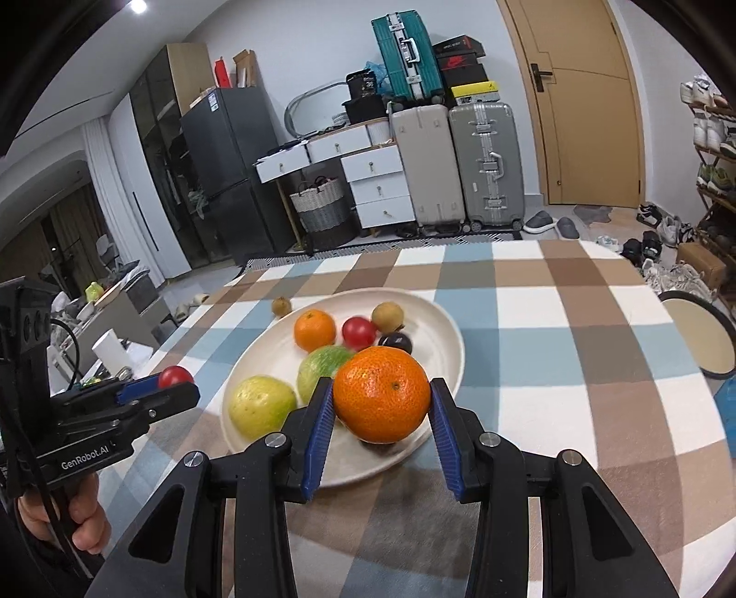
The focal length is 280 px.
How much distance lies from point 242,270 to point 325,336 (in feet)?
6.75

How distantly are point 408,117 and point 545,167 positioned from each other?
1040 millimetres

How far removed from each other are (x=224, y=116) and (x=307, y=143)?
71.4 cm

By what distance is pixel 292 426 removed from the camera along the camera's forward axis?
0.281ft

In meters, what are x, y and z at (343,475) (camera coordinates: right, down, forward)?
(-0.023, 0.095, 0.151)

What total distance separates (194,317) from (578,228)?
69.27 inches

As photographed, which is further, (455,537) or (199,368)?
(199,368)

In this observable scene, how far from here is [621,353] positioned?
163mm

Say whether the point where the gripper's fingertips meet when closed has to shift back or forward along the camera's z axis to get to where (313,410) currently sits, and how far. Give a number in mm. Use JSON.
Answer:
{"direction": "back", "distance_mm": 36}

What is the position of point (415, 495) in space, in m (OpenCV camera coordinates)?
(0.019, 0.100, 0.137)

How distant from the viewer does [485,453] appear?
70 mm

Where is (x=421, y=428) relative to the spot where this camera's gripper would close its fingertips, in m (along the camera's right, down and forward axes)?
(0.023, 0.030, 0.033)

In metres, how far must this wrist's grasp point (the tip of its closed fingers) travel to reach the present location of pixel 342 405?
0.03

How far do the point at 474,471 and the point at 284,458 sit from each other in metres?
0.05

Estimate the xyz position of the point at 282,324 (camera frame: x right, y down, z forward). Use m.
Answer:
(-0.101, 0.005, 0.275)

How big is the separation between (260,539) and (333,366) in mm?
129

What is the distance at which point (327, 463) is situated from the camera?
0.535 ft

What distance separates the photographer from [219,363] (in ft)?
0.96

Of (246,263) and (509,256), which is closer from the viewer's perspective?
(509,256)

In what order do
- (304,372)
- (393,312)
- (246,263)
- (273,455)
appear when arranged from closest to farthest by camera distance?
(273,455) → (304,372) → (393,312) → (246,263)

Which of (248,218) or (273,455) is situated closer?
(273,455)

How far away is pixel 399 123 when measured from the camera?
4.048 ft

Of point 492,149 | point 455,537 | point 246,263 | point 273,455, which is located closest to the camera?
point 273,455

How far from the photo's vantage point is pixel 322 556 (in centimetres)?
11.4

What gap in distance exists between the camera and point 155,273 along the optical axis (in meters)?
2.55

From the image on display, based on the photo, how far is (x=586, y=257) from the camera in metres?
0.28

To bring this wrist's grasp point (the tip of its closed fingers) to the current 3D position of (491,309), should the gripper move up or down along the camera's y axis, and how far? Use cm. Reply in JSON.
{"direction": "up", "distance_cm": 4.5}
